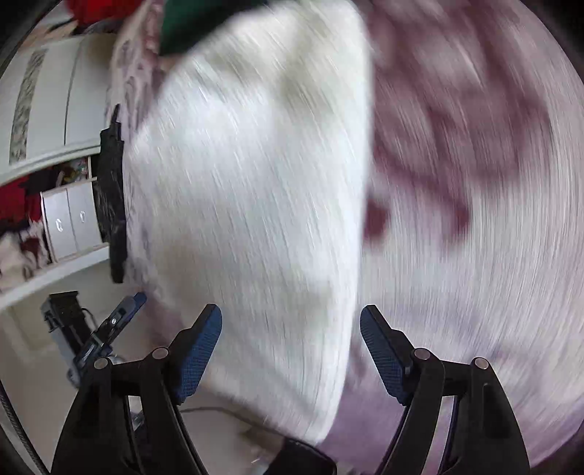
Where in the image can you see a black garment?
(112, 190)

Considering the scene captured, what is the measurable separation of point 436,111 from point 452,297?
199 millimetres

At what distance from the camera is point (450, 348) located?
0.689ft

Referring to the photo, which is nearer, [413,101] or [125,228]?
[413,101]

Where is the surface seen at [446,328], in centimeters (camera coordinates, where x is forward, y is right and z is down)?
(21.0, 18.9, 9.9)

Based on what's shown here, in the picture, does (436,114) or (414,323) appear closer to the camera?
(436,114)

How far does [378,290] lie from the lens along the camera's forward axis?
9.86 inches

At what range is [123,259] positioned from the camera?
65.4 cm

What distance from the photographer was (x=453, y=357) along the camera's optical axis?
0.686 feet

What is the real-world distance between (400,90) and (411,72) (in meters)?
0.027

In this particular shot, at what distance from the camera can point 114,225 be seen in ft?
1.954

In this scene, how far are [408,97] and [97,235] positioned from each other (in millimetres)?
1730

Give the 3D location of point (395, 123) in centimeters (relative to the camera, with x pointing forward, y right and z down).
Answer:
(18.5, 10.7, -12.4)

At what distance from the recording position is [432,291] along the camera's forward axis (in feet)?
0.699

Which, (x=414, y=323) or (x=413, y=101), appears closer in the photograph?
(x=413, y=101)

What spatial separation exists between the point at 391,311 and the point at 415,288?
43 mm

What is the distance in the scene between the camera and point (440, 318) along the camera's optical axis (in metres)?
0.212

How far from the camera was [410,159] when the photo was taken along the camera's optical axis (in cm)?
19.1
